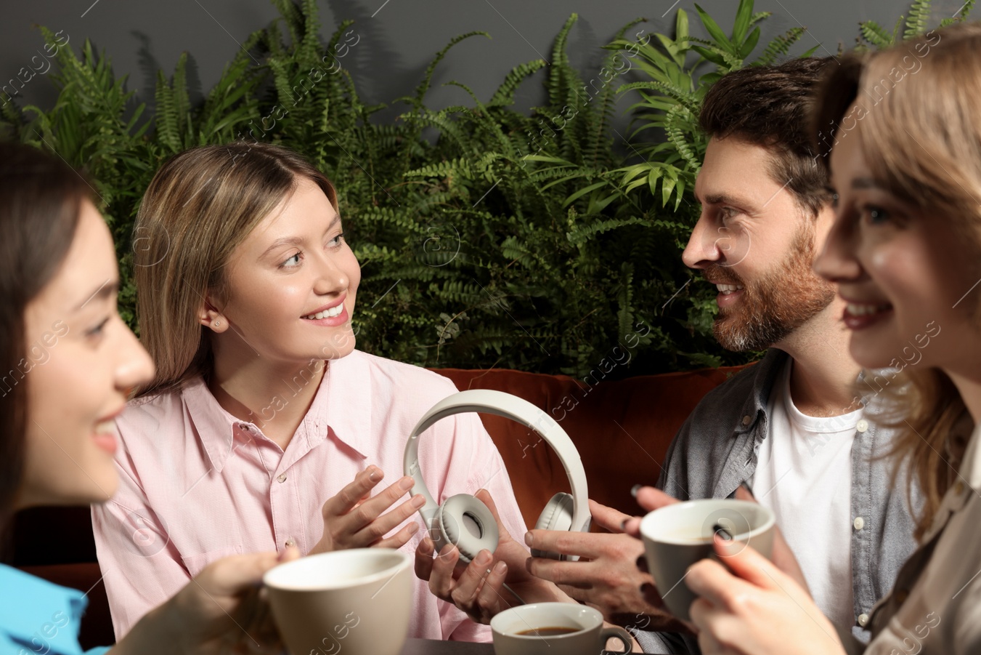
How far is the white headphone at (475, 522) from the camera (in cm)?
154.2
